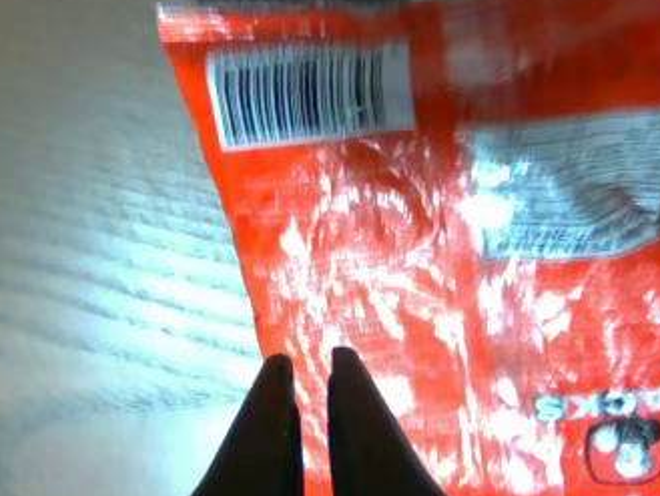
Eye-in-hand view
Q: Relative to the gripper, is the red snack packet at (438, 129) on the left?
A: no
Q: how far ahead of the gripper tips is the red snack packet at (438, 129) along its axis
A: 4.7 centimeters
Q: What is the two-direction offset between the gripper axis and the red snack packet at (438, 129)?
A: 2.7 centimeters to the right / 2.5 centimeters up
